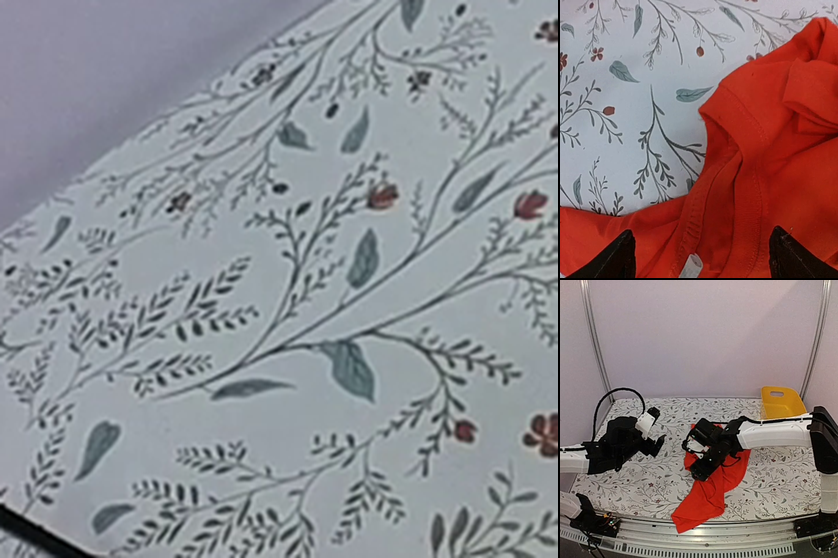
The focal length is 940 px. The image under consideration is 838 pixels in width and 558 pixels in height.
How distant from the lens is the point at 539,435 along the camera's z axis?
311 mm

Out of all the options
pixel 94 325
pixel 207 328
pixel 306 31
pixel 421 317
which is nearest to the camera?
pixel 421 317

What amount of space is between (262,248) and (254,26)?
0.186 meters

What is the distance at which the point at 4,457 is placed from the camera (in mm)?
455

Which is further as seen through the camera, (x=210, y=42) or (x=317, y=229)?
(x=210, y=42)

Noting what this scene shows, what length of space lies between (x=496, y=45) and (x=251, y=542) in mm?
262

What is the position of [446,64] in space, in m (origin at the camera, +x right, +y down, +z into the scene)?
(0.083, -0.106, 0.451)

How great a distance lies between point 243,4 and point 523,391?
1.079 ft

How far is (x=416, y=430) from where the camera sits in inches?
13.40

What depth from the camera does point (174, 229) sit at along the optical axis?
1.605 feet

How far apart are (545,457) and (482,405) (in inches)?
1.36

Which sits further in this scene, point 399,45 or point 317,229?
point 399,45

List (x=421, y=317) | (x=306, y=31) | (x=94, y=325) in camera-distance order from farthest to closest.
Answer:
(x=306, y=31) > (x=94, y=325) > (x=421, y=317)

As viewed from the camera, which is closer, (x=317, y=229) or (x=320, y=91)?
(x=317, y=229)

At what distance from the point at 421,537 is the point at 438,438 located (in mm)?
38

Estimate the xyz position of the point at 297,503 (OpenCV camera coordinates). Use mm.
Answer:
(6, 85, 349)

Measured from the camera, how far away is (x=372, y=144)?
0.446m

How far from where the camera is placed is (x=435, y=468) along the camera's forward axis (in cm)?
32.7

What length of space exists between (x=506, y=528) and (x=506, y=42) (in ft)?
0.810

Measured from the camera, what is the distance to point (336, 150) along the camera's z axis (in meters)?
0.458

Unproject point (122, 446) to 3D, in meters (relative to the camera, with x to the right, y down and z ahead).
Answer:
(-0.071, 0.076, 0.416)

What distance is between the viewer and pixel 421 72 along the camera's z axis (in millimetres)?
457

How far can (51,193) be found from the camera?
599mm
